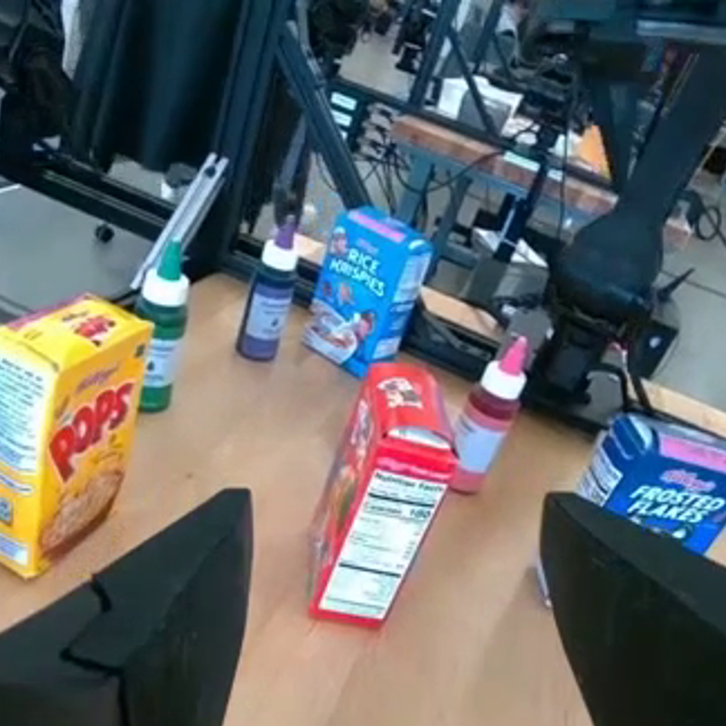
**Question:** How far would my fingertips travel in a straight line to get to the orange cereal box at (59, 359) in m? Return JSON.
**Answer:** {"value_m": 0.233}

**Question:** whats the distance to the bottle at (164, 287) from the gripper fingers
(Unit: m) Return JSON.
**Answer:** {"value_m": 0.378}

